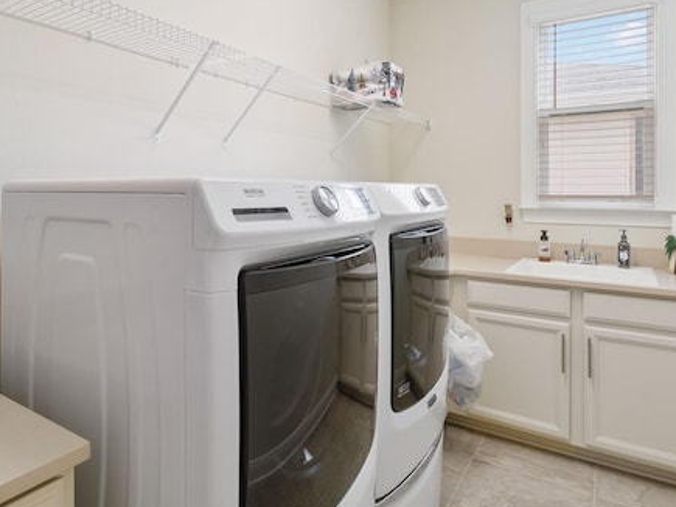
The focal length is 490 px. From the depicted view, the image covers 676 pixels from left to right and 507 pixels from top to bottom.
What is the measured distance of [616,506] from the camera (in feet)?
7.08

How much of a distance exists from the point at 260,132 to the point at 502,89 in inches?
66.3

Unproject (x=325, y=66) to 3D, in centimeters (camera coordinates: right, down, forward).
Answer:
(-7, -102, 262)

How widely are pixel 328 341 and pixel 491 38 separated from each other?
2724mm

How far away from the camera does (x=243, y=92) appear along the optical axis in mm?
2073

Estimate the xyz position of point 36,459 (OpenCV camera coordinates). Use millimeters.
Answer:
(-473, 322, 754)

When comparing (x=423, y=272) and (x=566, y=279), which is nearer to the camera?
(x=423, y=272)

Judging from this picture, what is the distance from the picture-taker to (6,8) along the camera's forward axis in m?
1.21

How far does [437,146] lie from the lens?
3.31 m

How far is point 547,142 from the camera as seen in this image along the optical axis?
302cm

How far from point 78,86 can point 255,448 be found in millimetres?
1187

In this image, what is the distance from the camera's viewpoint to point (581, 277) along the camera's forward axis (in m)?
2.46

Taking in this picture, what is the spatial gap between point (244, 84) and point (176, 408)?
1.54 metres

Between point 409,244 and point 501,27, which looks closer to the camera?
point 409,244

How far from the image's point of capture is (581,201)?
2.96 meters

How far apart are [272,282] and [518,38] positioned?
9.19ft

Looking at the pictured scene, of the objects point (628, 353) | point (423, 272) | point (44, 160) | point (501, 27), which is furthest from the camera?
point (501, 27)

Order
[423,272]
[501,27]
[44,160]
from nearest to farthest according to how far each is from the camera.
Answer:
[44,160] → [423,272] → [501,27]

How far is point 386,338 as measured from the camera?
1.41m

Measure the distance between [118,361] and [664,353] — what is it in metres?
2.25

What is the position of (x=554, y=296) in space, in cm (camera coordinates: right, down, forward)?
(101, 20, 244)

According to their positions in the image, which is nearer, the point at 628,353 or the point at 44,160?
the point at 44,160

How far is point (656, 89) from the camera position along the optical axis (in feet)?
8.97
